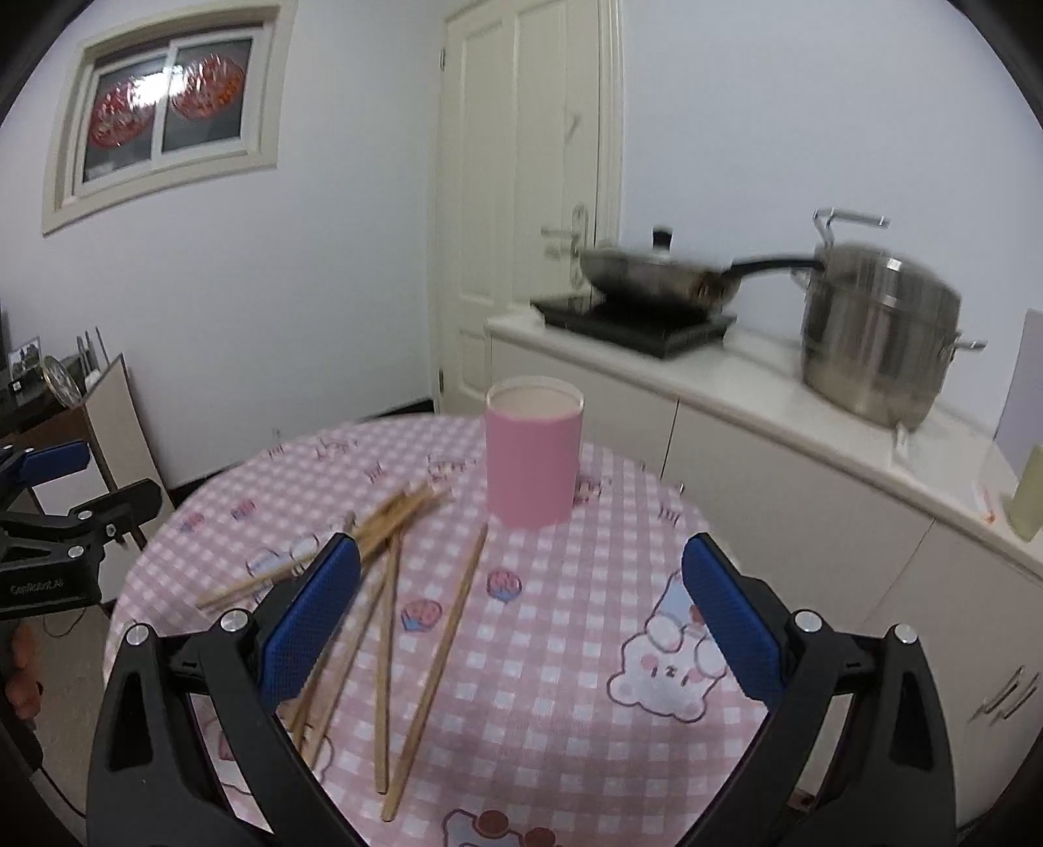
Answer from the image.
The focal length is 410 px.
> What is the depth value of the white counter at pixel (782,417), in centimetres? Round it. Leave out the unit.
42
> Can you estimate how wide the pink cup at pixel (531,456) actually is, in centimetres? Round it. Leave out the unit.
8
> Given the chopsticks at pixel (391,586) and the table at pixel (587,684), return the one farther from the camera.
chopsticks
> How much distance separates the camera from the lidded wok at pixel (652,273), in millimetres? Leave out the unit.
585
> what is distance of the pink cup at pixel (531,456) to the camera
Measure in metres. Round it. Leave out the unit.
0.31
